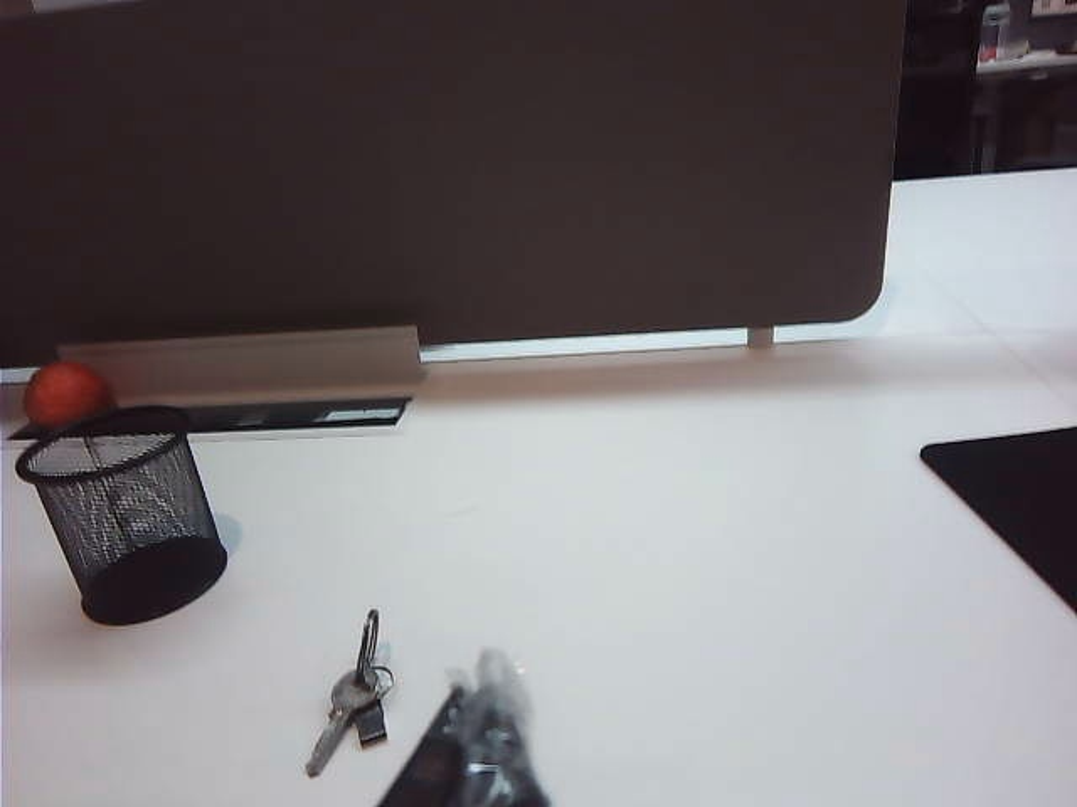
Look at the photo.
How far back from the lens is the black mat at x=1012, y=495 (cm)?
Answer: 46.9 centimetres.
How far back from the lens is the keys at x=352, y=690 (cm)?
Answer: 37.1 centimetres.
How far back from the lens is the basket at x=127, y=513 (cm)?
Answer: 42.7 centimetres.
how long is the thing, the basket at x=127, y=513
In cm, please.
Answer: 12.9 centimetres.
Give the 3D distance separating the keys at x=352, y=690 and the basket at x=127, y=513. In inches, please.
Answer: 6.7 inches.
